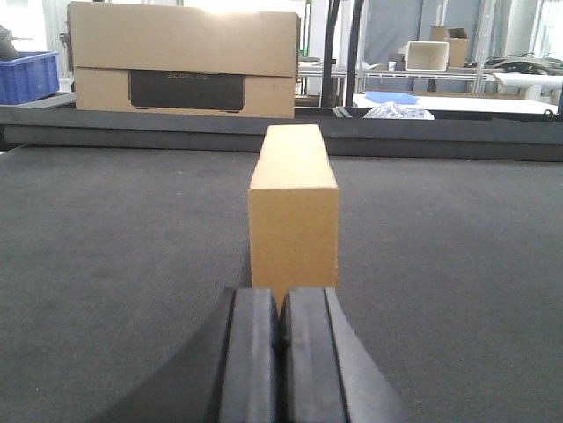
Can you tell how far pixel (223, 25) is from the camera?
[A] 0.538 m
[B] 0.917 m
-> [B]
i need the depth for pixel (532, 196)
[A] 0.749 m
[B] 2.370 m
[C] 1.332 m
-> [A]
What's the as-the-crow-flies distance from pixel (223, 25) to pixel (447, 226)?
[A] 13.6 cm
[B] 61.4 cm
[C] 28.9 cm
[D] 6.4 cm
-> [B]
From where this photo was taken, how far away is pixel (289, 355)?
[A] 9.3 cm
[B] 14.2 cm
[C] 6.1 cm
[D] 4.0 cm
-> [A]
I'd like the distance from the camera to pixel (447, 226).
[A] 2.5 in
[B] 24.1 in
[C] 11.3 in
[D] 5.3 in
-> [B]
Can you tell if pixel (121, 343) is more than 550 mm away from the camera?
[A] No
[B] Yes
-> [A]
